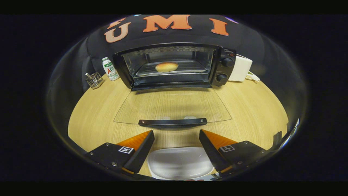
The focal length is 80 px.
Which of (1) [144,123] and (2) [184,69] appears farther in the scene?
(2) [184,69]

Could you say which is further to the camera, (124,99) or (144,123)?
(124,99)

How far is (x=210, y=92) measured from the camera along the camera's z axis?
0.266 m

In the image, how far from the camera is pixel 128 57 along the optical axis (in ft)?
0.676

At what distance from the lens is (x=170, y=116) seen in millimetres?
215

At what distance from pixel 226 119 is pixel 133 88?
0.362 m

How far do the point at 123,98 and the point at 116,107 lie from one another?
5.2cm

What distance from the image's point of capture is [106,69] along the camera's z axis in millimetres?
331

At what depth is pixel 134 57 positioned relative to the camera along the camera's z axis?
9.59 inches

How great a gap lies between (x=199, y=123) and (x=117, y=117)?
25.3 centimetres

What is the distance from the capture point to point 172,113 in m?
0.220

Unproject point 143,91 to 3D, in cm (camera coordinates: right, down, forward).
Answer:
(-9.1, -2.9, 30.4)

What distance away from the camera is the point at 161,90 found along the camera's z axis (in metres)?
0.297

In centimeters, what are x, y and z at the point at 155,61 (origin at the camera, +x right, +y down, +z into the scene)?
(-5.9, -19.8, 37.5)

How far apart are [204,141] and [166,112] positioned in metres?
0.141

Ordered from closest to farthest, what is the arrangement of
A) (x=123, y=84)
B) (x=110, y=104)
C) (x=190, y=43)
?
1. (x=190, y=43)
2. (x=110, y=104)
3. (x=123, y=84)

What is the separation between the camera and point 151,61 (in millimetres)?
375

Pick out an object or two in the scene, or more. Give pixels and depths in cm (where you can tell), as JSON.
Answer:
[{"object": "wire holder", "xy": [94, 79]}, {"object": "wooden table", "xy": [250, 109]}, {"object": "white box", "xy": [241, 68]}, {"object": "small drink bottle", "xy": [110, 69], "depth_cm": 34.9}, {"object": "wire rack", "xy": [190, 68]}, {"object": "round bread roll", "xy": [166, 66], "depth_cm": 25.6}]
